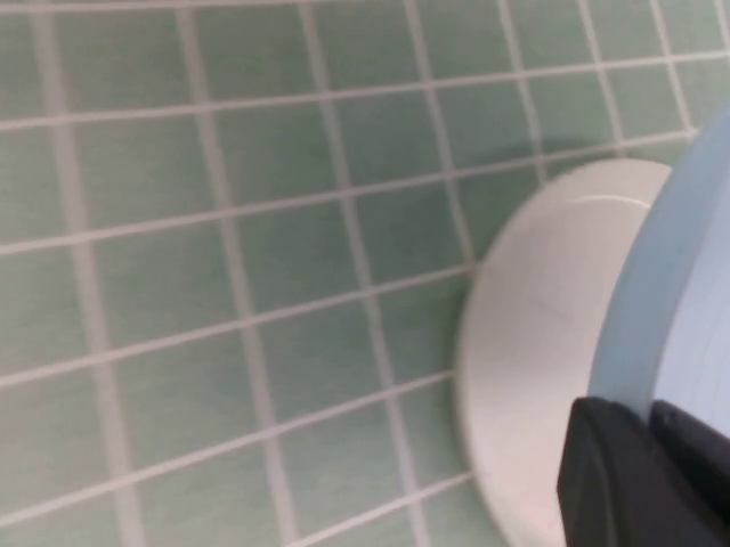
Operator: depth from camera for point column 228, row 133
Use cm. Use a full sentence.
Robot: By my estimate, point column 228, row 133 is 27.0 cm from the camera.
Operator: How much distance separates the camera from the white plate @ column 537, row 341? Use cm. Use a full sentence.
Robot: The camera sees the white plate @ column 537, row 341 at a depth of 28.3 cm.
Operator: How far is point column 237, row 122 from me, looking through this camera? Use cm. Use a full sentence.
Robot: Point column 237, row 122 is at a depth of 27.2 cm.
Operator: 58 cm — is point column 371, row 192 closer than that to the camera? True or false?
Robot: true
